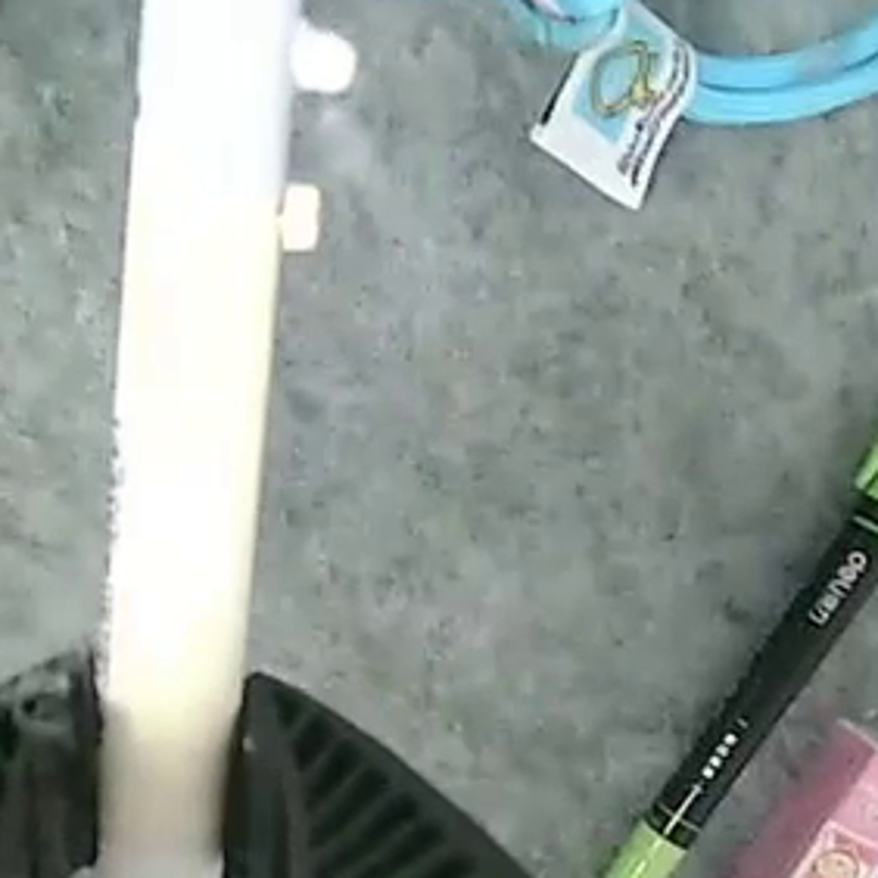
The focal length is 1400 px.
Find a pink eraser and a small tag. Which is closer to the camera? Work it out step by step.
Pink eraser: pixel (829, 839), depth ≈ 27.0 cm
Small tag: pixel (614, 113), depth ≈ 24.5 cm
Depths: 24.5 < 27.0
Closer: small tag
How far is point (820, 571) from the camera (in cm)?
26.6
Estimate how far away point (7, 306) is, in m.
0.240
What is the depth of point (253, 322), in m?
0.119
